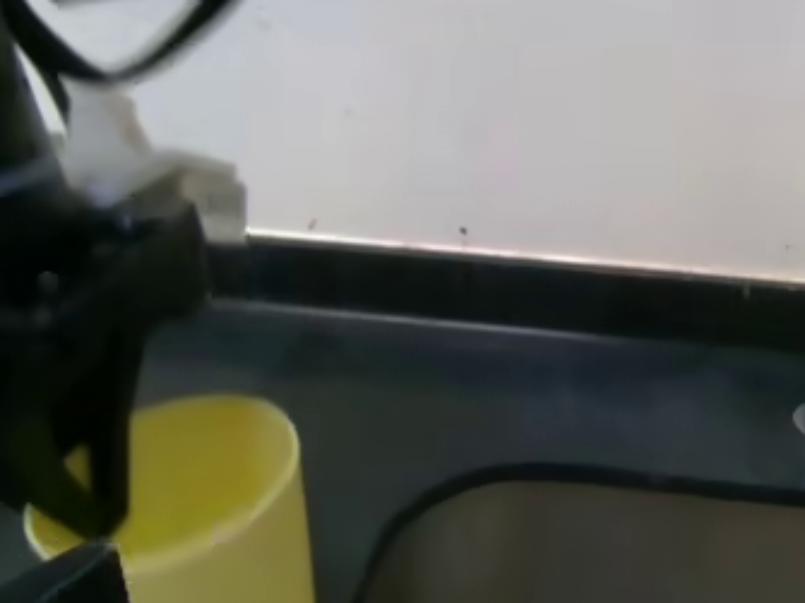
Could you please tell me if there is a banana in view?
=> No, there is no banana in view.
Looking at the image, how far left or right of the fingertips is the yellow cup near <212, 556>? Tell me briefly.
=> Roughly 8.2 cm left.
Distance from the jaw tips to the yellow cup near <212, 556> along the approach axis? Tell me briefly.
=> About 7.9 cm.
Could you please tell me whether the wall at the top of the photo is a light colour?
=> Yes, the wall is a whitish colour.
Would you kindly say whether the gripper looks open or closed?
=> Hard to tell from this view.
